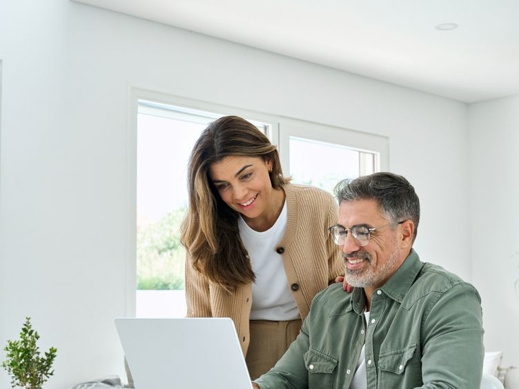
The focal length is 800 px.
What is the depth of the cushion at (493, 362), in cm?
482.4
